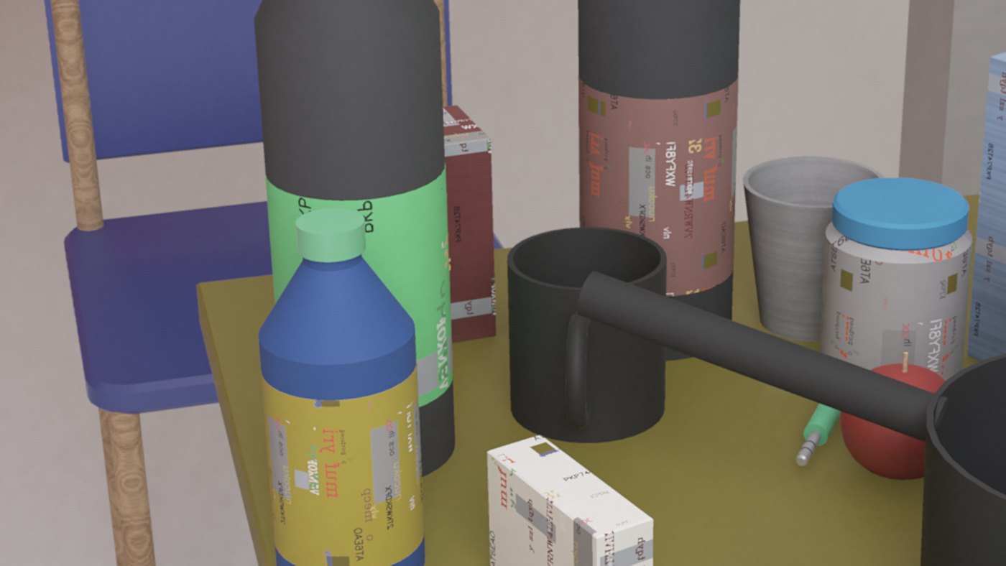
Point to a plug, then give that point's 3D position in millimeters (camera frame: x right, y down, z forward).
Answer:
(817,432), at (161, 77, 1036)

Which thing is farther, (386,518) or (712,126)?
(712,126)

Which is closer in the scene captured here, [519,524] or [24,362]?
[519,524]

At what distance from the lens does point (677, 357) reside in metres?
1.136

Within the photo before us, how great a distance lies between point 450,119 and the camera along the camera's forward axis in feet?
3.772

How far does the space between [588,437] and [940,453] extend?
9.91 inches

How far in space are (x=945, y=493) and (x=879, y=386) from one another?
69 mm

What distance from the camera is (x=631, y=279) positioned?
3.573ft

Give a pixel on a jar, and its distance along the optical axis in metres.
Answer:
[897,275], 1.049 metres

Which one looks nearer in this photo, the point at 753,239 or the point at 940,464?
the point at 940,464

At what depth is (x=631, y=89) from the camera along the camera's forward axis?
1074 millimetres

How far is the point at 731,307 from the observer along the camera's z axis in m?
1.157

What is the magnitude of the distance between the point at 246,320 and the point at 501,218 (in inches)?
85.69

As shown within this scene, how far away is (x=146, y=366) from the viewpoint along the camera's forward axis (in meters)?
1.840

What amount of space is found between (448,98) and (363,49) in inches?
50.54

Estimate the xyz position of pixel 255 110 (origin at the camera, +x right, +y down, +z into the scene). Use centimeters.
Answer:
(-26.4, -18.4, 215.0)

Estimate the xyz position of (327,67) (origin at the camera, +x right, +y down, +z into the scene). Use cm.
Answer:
(-8.0, -9.8, 92.3)

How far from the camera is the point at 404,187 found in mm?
955

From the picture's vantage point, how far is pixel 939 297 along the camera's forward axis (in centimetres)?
105.7
